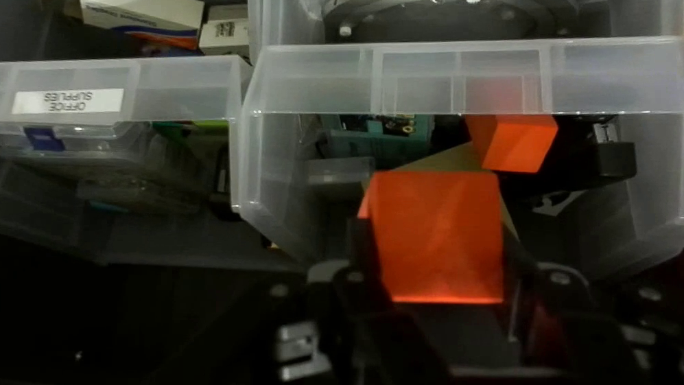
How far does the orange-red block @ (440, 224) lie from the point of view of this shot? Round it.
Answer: The camera is 15 cm from the orange-red block @ (440, 224).
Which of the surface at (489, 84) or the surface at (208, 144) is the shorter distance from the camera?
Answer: the surface at (489, 84)
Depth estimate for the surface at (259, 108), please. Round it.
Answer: Roughly 33 cm.
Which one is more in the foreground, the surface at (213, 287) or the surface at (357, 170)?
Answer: The surface at (357, 170) is closer.
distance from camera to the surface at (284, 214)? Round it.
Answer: The depth is 39 cm.
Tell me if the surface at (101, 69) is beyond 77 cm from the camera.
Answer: no
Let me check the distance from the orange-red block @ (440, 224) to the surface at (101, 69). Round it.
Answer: About 32 cm, straight-line.
